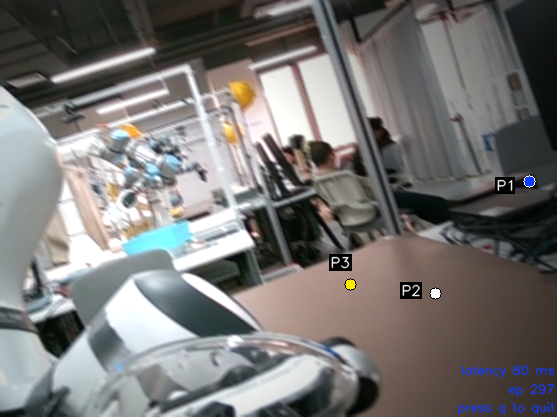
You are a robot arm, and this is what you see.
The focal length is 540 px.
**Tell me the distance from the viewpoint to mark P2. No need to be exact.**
Roughly 92 centimeters from the viewpoint.

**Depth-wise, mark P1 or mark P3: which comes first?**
That's mark P3.

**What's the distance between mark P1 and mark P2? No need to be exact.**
Roughly 65 centimeters.

